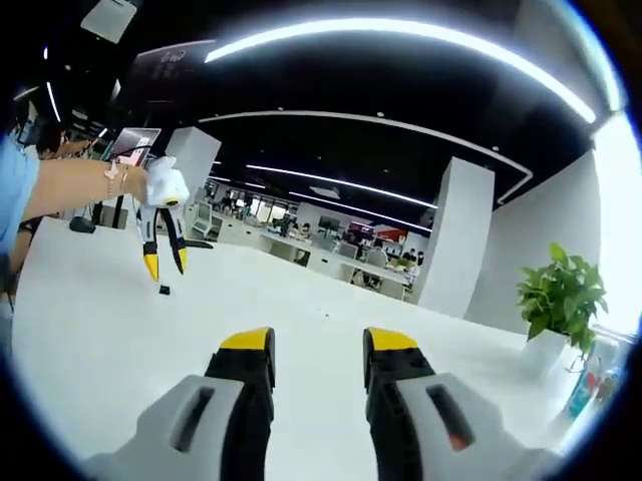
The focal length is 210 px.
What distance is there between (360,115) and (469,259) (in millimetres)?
2234

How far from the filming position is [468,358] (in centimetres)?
37.5

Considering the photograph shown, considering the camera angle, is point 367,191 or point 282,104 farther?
point 367,191

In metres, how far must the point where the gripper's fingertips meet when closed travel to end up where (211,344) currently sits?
0.212

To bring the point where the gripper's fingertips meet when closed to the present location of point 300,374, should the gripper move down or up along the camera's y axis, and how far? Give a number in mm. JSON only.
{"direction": "down", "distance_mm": 127}

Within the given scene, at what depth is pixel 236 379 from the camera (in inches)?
2.37

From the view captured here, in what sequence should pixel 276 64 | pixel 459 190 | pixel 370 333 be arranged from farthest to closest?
1. pixel 459 190
2. pixel 276 64
3. pixel 370 333

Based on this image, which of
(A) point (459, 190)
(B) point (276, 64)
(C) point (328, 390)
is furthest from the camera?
(A) point (459, 190)

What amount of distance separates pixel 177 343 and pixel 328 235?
3.845 metres

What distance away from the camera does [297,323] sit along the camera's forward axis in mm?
406

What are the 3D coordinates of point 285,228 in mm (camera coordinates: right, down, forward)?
(-604, -159, 3529)

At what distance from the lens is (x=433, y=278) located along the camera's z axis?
2.274 meters

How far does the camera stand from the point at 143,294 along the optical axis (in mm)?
258

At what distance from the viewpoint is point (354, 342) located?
38.8cm

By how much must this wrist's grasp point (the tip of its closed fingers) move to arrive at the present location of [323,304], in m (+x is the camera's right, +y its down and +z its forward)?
(-0.005, 0.135, 0.463)

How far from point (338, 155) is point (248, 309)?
3.718 meters

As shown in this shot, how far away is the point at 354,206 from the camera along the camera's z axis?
4319 mm

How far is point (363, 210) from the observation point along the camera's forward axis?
429.1 centimetres

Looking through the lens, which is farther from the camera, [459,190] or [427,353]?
[459,190]

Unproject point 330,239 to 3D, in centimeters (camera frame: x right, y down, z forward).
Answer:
(17.6, 3.1, 400.6)

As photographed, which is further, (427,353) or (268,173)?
(268,173)

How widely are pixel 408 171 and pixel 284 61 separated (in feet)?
8.669

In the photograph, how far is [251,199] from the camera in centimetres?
433.6

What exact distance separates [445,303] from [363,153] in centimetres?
263.1

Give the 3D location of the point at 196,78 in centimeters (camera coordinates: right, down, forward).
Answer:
(-189.3, -242.2, 207.0)

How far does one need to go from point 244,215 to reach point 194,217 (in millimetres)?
1150

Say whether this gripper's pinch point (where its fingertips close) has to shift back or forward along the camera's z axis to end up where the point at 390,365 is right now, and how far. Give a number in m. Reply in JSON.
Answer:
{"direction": "back", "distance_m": 0.057}
